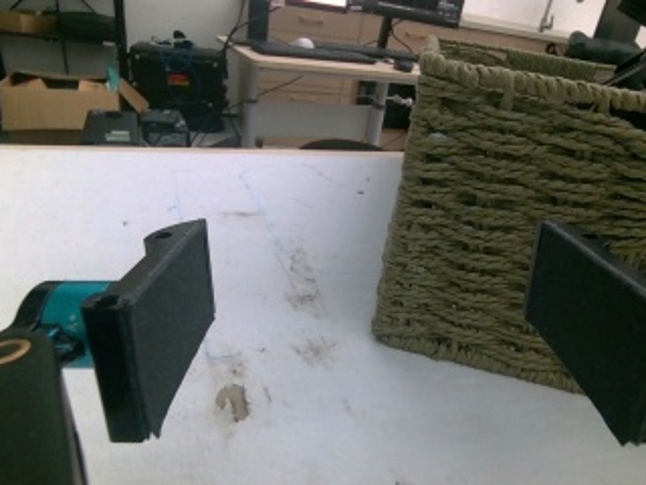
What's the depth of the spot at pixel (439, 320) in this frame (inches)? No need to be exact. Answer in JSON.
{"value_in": 7}
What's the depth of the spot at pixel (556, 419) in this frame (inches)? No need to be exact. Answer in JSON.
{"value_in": 7}
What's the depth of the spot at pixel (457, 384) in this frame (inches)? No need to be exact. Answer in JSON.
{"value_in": 7}
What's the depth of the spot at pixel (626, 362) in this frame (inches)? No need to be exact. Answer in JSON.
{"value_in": 3}
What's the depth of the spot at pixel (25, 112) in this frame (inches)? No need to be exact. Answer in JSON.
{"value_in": 78}
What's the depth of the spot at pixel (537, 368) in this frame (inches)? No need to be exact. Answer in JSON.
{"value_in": 7}
